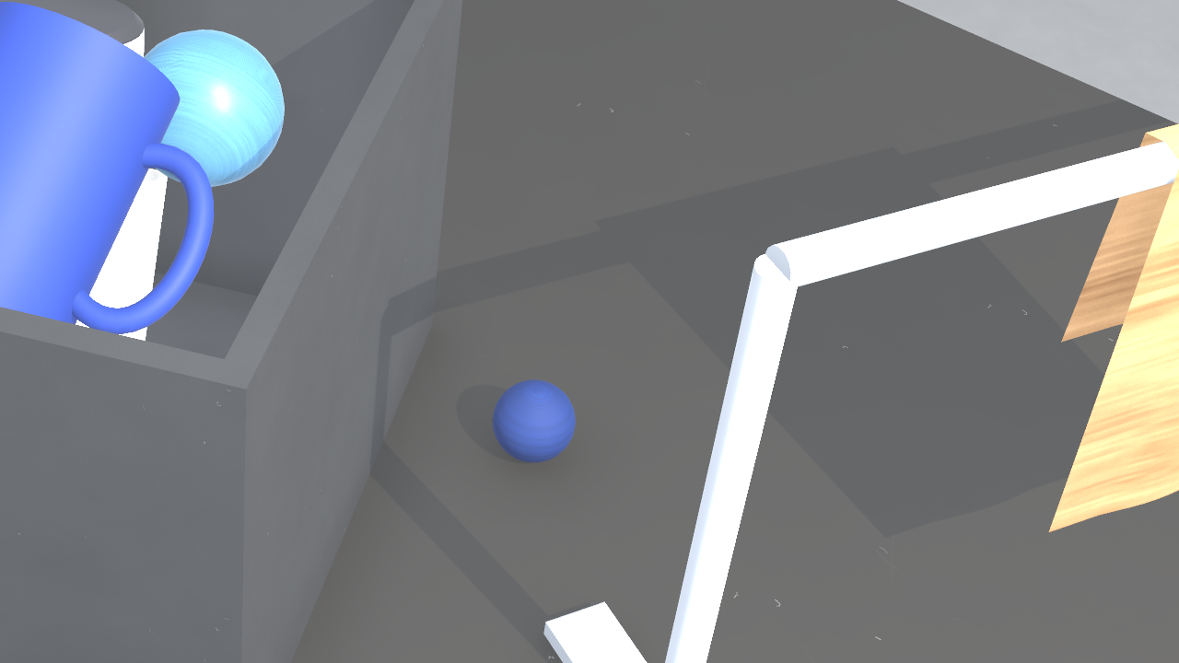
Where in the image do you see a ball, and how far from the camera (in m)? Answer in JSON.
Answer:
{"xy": [220, 102], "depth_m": 0.856}

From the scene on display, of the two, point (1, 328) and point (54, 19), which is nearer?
point (1, 328)

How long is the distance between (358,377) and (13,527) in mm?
180

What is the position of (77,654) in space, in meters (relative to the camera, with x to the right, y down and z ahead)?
(-0.200, 0.126, 0.809)

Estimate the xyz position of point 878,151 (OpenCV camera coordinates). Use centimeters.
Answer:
(17.2, -10.7, 123.4)

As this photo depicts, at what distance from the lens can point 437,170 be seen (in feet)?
3.20

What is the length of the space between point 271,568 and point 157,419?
11.2 centimetres

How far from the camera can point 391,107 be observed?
83.5cm

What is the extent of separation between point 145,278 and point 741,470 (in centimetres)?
28.4

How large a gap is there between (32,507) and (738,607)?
13.23 inches

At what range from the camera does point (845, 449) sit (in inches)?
40.76

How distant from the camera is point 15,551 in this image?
77.8 centimetres

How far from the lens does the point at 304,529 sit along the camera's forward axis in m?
0.85

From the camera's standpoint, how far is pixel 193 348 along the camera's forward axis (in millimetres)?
1029

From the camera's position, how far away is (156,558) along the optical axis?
2.505ft

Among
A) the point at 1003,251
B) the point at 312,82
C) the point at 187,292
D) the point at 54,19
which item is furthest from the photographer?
the point at 1003,251

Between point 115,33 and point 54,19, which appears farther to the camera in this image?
point 115,33

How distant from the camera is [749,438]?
74.3 centimetres
